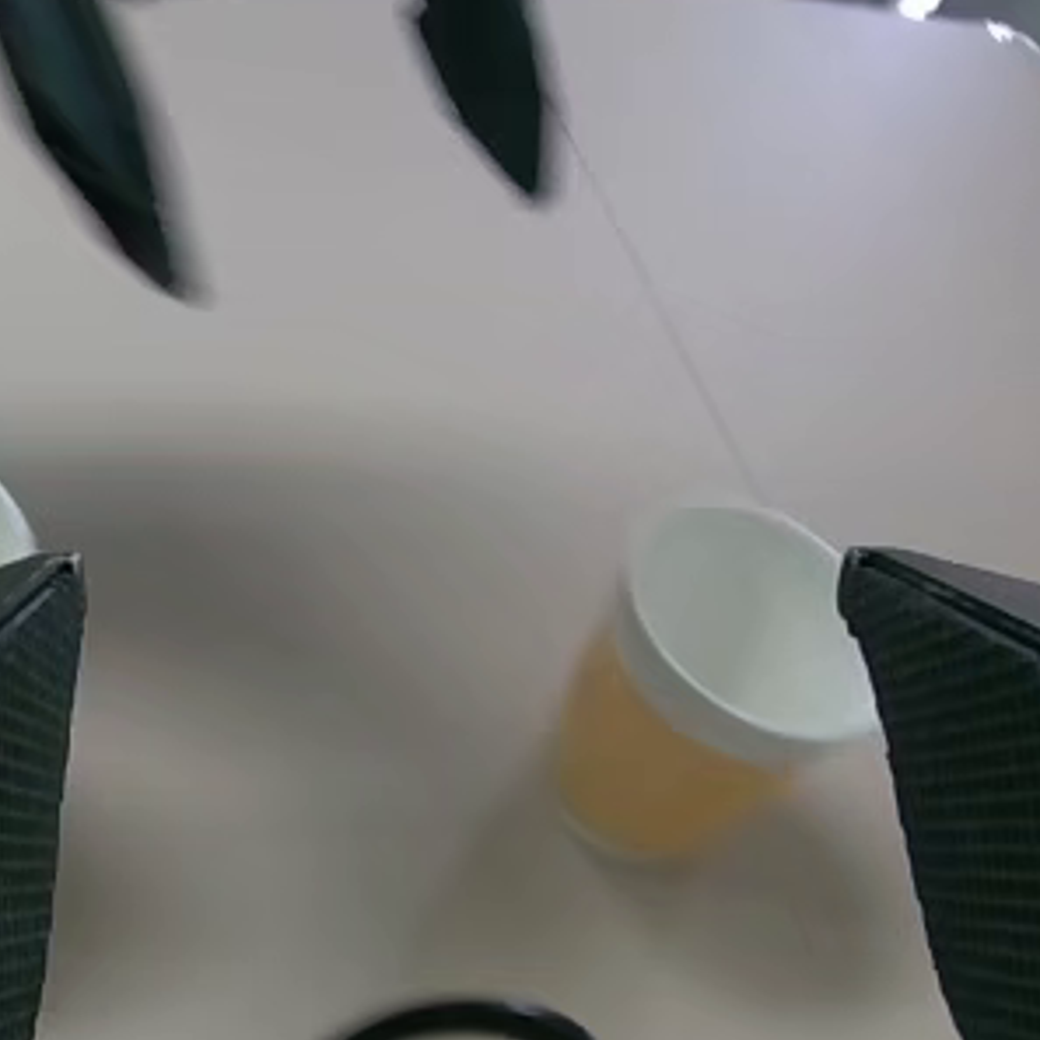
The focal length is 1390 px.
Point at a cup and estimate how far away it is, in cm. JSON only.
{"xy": [660, 730], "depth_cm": 34.1}
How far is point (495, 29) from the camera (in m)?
0.265
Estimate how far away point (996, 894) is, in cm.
8.2
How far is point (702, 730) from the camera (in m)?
0.334
